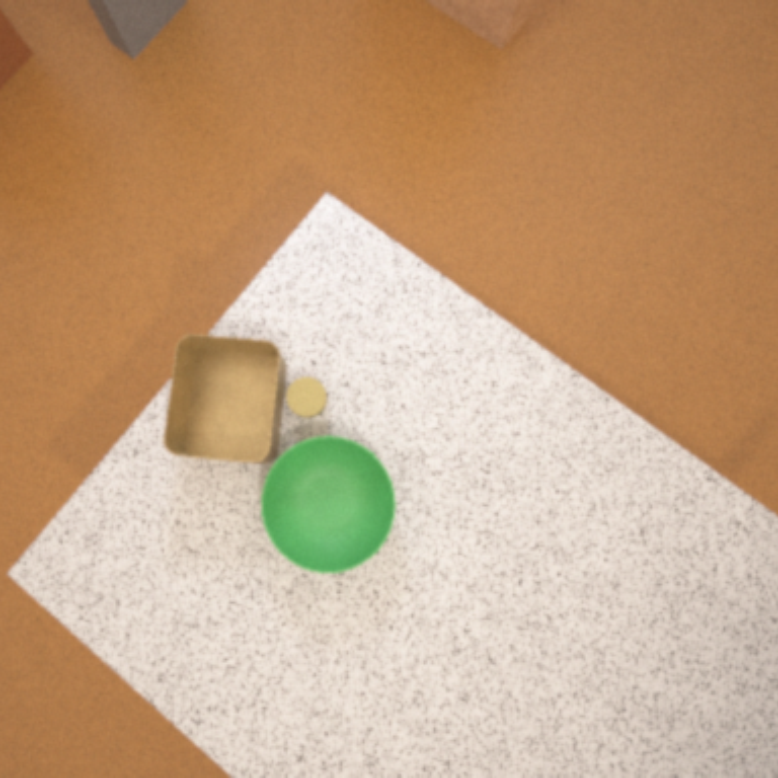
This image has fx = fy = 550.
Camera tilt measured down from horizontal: 80 deg
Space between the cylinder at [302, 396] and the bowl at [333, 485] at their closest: 4.2 cm
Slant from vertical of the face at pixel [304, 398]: 90 deg
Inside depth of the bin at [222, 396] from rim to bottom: 8.7 cm
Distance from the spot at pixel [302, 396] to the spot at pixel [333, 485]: 13.7 cm
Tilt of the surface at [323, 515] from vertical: 90 deg
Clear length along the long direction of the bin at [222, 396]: 16.3 cm
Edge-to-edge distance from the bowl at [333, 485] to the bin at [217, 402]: 1.1 cm
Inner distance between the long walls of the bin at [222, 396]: 14.0 cm
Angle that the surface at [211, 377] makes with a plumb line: 90 deg
